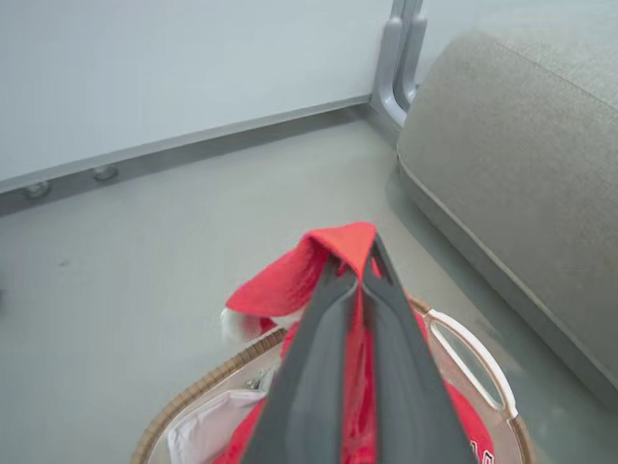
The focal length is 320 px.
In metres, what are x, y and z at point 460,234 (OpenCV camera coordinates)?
(0.231, 0.003, 0.454)

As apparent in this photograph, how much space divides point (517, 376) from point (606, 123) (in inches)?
14.68

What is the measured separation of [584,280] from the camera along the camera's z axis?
30.6 centimetres

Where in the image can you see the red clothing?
(296, 290)

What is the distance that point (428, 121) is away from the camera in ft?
1.438

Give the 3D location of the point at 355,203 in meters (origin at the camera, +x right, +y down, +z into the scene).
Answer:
(0.096, -0.059, 0.641)

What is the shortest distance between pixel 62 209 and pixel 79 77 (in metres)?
0.249

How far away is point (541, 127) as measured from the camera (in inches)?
12.20

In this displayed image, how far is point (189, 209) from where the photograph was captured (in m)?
0.614

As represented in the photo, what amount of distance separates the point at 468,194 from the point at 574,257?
0.149 meters

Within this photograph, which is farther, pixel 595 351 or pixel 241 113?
pixel 241 113

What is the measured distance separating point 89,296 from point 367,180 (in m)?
0.536

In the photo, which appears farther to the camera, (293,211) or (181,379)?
(293,211)

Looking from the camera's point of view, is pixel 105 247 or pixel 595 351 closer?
pixel 595 351

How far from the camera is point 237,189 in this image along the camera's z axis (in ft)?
2.130

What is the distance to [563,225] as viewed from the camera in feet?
1.016

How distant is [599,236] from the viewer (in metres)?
0.281

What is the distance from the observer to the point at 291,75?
62.1 cm
